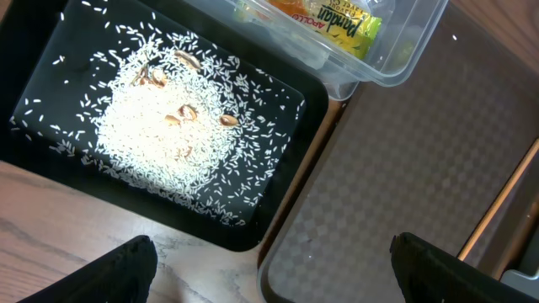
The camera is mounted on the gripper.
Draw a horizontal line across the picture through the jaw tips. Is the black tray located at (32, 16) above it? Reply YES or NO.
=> YES.
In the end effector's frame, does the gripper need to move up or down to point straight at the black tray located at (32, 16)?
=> up
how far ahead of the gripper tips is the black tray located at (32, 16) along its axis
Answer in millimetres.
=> 187
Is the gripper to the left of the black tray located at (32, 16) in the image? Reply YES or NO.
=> NO.
